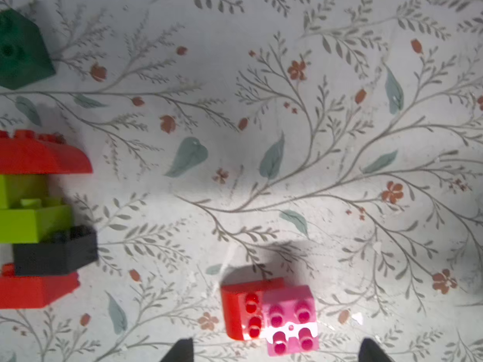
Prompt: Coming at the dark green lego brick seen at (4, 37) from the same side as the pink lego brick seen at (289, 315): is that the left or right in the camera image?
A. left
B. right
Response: B.

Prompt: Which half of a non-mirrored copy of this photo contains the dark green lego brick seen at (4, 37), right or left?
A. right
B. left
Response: B.

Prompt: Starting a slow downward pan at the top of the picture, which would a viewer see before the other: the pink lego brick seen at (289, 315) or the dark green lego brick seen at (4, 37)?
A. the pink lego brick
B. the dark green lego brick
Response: B.

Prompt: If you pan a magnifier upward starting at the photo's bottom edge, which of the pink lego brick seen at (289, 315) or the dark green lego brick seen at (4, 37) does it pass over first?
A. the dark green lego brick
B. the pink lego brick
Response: B.

